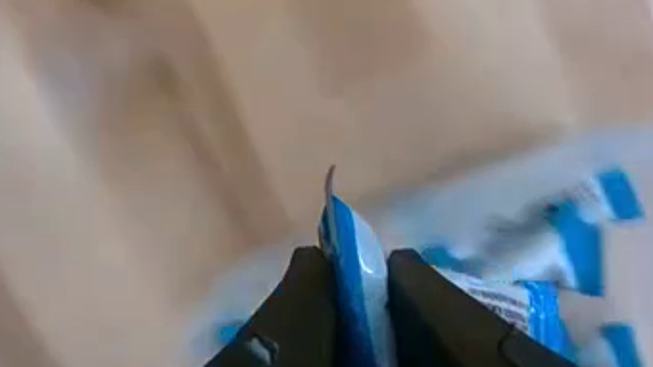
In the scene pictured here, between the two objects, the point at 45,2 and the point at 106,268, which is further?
the point at 106,268

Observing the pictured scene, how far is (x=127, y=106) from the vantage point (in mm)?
216

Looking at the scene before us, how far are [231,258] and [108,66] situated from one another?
8.1cm

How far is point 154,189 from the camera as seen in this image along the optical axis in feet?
0.73

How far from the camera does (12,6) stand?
20.3cm

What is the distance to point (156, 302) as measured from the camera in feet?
0.76

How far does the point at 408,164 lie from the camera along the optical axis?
23.9 cm

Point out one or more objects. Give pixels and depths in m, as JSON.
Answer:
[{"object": "blue bar", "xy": [354, 287], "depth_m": 0.092}]

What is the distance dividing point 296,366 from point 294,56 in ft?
0.56

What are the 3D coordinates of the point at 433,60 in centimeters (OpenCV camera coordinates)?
(3.9, -4.6, 23.3)

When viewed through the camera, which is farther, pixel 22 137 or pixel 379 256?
pixel 22 137

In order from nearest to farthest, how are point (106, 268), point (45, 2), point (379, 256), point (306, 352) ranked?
point (306, 352)
point (379, 256)
point (45, 2)
point (106, 268)

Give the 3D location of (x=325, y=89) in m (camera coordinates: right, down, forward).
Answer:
(0.000, -0.034, 0.228)

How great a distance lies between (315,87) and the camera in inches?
8.93

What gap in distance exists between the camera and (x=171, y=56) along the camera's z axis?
0.21m

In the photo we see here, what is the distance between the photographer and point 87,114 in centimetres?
21.4

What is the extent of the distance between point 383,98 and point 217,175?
67 millimetres

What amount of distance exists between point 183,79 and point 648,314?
0.21 meters
